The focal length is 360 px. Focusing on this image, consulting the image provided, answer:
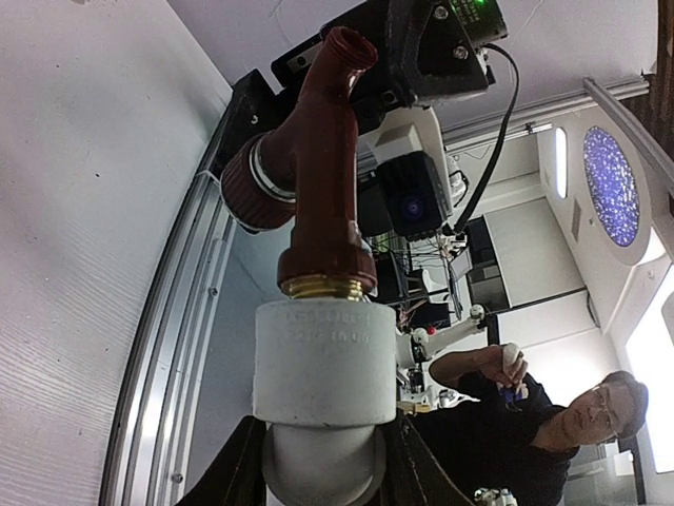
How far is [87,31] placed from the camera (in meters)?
0.341

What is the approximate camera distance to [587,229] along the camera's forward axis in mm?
3877

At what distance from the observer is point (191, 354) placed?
0.399 metres

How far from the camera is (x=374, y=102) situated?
0.192 meters

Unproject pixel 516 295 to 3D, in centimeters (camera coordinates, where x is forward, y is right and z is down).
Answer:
(483.3, 282.0, 72.8)

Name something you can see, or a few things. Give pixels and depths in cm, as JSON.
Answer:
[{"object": "fitting", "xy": [324, 359], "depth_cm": 7.9}, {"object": "faucet", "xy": [318, 179], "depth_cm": 10.5}, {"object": "person", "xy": [548, 412], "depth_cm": 78.0}]

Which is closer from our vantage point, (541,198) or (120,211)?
(120,211)

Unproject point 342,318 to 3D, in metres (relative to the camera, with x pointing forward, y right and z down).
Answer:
(0.083, 0.003, 0.017)

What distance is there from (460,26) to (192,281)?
0.410m

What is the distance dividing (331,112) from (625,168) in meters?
3.279

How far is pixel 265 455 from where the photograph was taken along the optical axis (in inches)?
3.16

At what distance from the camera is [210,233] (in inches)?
19.49

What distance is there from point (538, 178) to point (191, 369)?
649.5 cm

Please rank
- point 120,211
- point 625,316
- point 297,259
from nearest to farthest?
1. point 297,259
2. point 120,211
3. point 625,316

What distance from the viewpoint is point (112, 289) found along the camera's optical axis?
1.087 feet

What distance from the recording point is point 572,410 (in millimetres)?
707

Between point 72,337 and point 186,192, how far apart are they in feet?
0.892

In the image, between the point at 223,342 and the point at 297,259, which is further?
the point at 223,342
